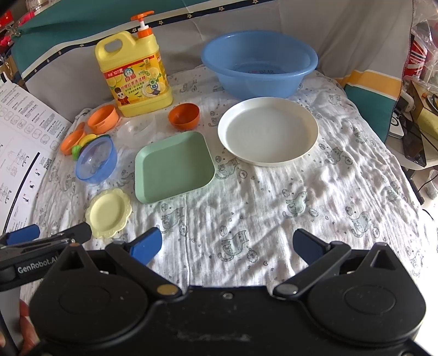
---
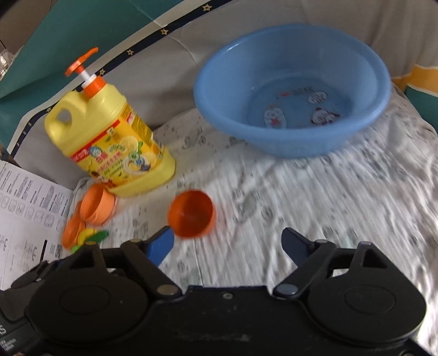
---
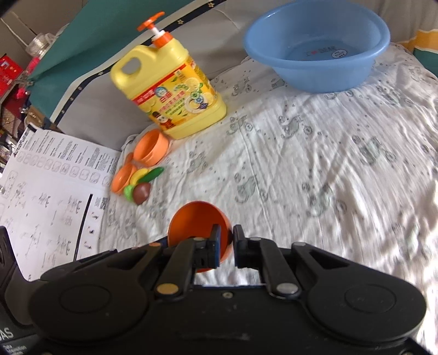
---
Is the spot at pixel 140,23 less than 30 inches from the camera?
yes
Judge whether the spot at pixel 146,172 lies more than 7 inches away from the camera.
yes
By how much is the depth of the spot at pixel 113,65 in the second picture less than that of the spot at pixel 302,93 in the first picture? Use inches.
3.9 inches
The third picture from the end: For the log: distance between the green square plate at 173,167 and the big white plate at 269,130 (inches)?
about 7.5 inches
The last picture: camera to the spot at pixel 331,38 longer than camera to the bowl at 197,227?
yes
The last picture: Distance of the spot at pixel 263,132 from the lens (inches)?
about 13.2 inches
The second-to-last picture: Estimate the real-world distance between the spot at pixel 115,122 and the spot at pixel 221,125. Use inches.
about 5.9 inches
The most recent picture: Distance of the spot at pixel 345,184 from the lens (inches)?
about 8.8 inches
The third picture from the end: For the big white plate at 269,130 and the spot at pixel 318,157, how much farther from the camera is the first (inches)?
about 2.0 inches
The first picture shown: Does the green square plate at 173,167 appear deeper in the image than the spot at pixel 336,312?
yes
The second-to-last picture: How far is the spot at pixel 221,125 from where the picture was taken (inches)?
about 8.5 inches
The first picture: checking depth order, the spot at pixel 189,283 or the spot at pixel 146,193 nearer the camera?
the spot at pixel 189,283
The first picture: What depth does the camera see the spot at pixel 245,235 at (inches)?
about 10.5 inches
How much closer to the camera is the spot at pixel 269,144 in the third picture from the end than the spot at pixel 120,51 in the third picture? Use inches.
2.7 inches
